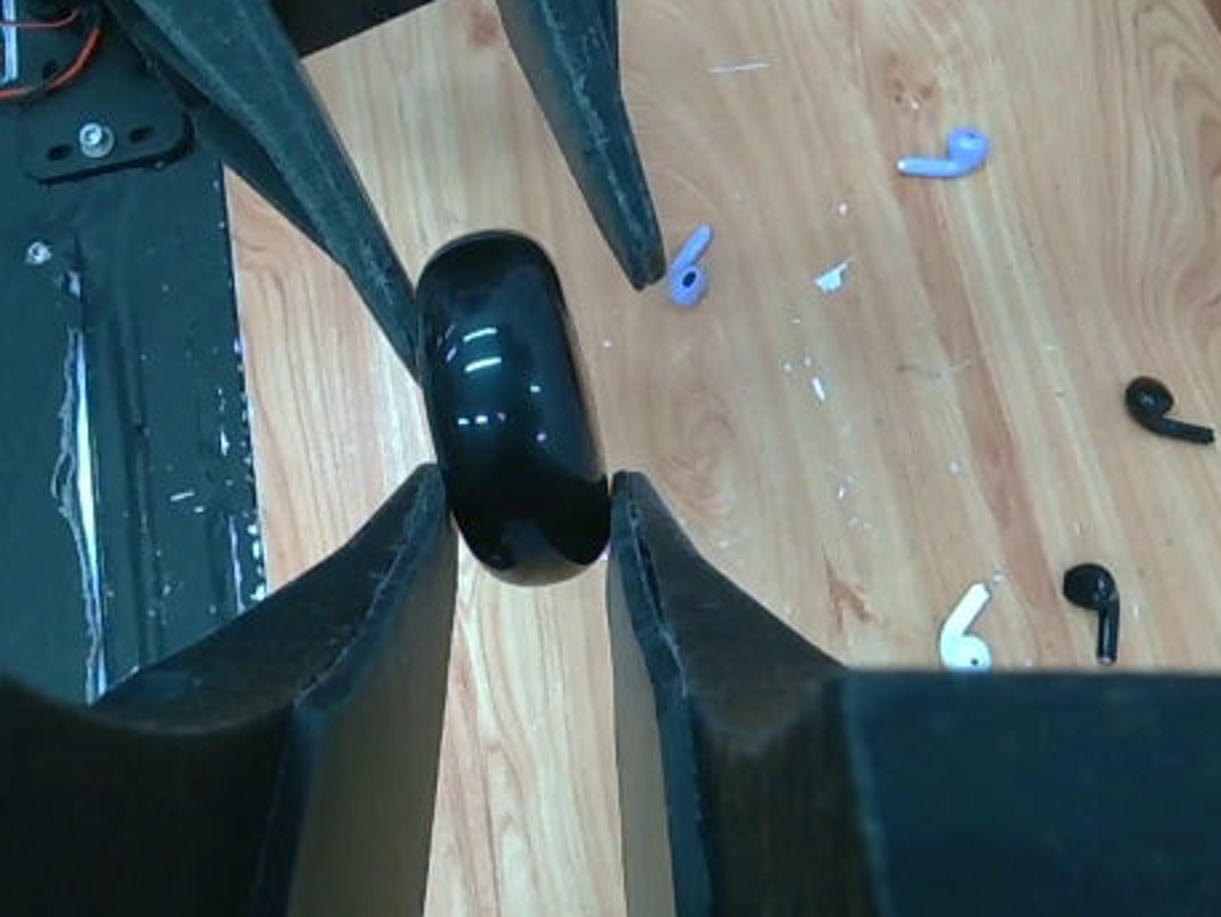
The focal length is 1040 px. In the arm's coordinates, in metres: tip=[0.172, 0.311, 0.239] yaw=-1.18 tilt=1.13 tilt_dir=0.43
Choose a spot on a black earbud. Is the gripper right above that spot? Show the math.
Black earbud: pixel (1147, 395)
Spot straight below the gripper: (533, 497)
Error right in the picture ≈ 0.187 m
Error up in the picture ≈ 0.063 m
Picture right, in the arm's axes = (cos(yaw), sin(yaw)) = (cos(-1.18), sin(-1.18)) = (0.381, -0.925)
Picture up, in the arm's axes = (-sin(yaw), cos(yaw)) = (0.925, 0.381)
Move = error right × picture right + error up × picture up = 0.187 × (0.381, -0.925) + 0.063 × (0.925, 0.381) = (0.130, -0.149) m
New position = tip + move = (0.172, 0.311) + (0.130, -0.149) = (0.302, 0.162) m
Length of the move = √(0.130² + (-0.149)²) = 0.198 m
Lined up (within 0.02 m)? 0.198 ≥ 0.02, so no
